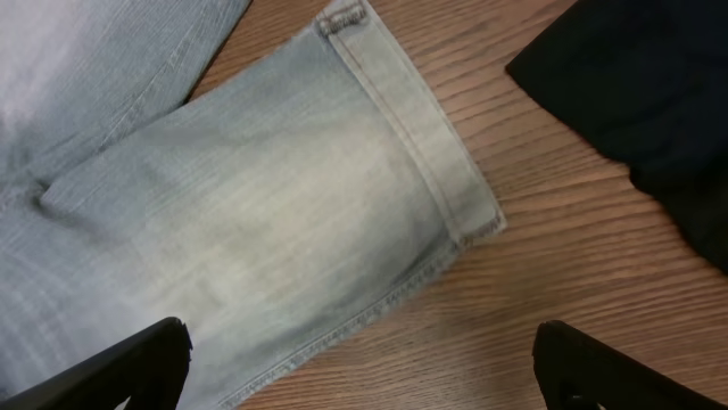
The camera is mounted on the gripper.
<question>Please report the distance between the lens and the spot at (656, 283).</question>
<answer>9.4 inches.</answer>
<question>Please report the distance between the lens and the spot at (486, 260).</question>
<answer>10.1 inches.</answer>
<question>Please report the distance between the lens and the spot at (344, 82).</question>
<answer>10.6 inches.</answer>
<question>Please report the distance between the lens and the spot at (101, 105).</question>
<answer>11.8 inches.</answer>
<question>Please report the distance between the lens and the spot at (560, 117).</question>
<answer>9.5 inches.</answer>
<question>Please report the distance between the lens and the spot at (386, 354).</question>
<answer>10.6 inches.</answer>
